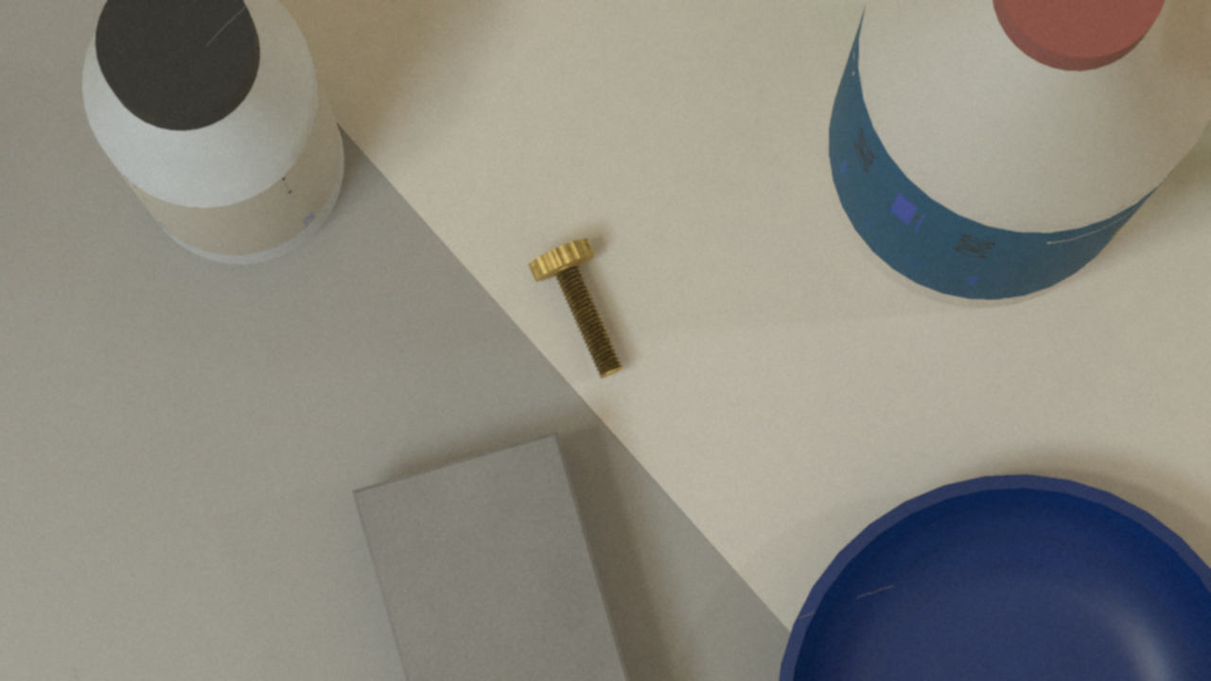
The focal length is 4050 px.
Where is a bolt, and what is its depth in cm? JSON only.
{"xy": [579, 300], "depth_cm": 89.0}
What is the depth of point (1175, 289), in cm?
90.0
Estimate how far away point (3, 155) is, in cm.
90.4
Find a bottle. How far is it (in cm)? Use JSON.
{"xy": [216, 122], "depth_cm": 77.2}
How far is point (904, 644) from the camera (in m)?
0.887
